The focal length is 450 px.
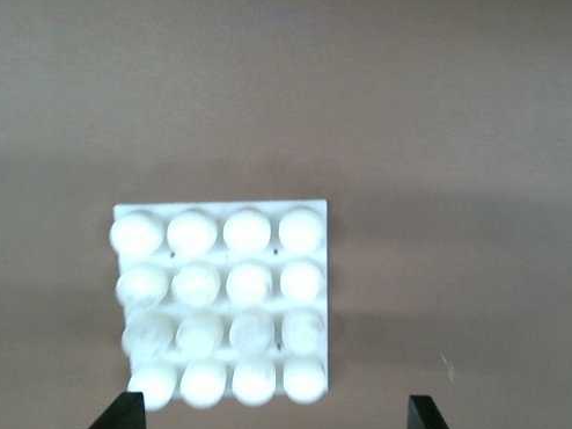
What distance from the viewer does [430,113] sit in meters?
0.271

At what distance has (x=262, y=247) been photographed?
0.890 feet

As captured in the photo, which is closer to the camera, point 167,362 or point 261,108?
point 261,108

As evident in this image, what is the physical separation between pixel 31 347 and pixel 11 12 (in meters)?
0.197

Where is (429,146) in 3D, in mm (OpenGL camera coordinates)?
(88, 42, -274)

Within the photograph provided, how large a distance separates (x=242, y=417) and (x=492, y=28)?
0.959 feet

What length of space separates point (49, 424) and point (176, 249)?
149 millimetres

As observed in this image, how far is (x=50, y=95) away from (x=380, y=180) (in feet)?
0.652

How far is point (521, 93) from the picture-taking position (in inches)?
10.62

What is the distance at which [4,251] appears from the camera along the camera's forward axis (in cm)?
27.8

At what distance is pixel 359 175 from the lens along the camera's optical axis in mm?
276

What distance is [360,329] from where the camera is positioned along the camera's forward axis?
0.951 feet

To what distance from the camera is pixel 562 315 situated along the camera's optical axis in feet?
0.951

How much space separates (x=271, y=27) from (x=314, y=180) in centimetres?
9.1

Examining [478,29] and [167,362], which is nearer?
[478,29]

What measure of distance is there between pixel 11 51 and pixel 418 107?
0.235m

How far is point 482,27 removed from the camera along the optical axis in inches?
10.40

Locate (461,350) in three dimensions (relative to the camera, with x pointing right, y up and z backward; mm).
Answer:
(119, -92, -292)

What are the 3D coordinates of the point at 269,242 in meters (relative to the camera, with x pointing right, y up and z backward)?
(-0.010, -0.018, -0.280)

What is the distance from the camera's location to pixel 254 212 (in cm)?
26.7
